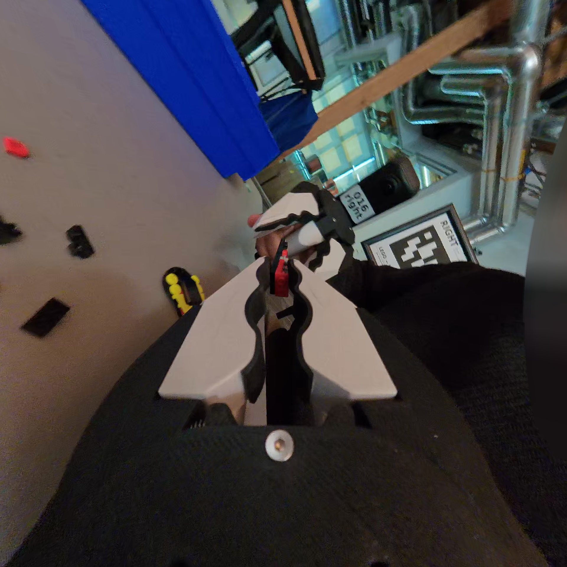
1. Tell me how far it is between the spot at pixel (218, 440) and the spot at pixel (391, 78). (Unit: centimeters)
312.9 cm
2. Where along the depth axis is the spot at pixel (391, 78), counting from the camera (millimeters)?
2251 mm
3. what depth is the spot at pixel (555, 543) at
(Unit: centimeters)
14.2 cm
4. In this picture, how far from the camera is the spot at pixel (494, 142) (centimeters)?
223.8 cm
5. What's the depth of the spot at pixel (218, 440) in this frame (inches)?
2.0 in
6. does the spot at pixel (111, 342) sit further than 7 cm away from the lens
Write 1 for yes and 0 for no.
1
